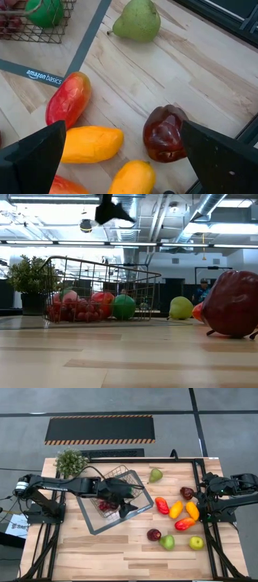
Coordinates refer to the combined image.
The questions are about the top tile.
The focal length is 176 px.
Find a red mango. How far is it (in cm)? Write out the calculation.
Position in the image: (68, 99)
Endpoints: (55, 92), (83, 111)
Span in pixels = √((83 − 55)² + (111 − 92)²) = 34 px
Real span ≈ 5.8 cm
Depth = focal length × real span ÷ span in pixels = 176 × 5.8 ÷ 34 = 30.0 cm
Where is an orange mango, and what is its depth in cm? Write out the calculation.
Position in the image: (90, 144)
Endpoints: (92, 125), (92, 162)
Span in pixels = 162 − 125 = 37 px
Real span ≈ 5.6 cm
Depth = focal length × real span ÷ span in pixels = 176 × 5.6 ÷ 37 = 26.6 cm
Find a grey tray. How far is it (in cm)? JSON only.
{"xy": [90, 37], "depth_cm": 40.1}
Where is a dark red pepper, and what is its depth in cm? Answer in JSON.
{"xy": [165, 135], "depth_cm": 23.8}
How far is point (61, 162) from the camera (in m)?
0.316
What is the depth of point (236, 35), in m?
0.338
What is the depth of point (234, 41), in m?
0.338
